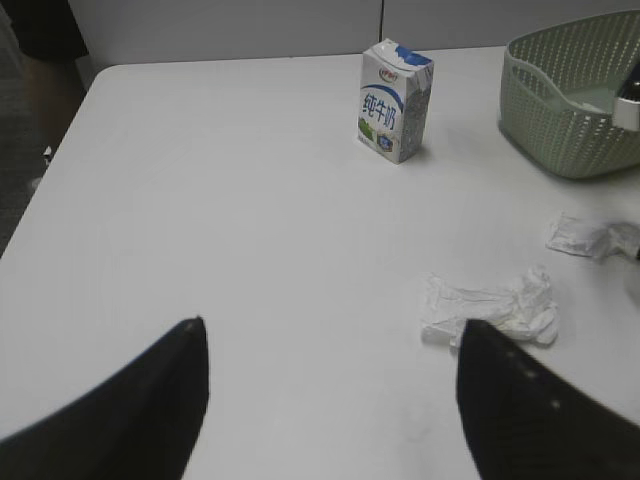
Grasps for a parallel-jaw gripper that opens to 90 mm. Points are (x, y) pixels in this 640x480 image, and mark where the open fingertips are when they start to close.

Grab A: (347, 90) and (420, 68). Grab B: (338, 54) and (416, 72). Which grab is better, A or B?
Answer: A

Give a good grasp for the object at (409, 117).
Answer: [[354, 74], [437, 96]]

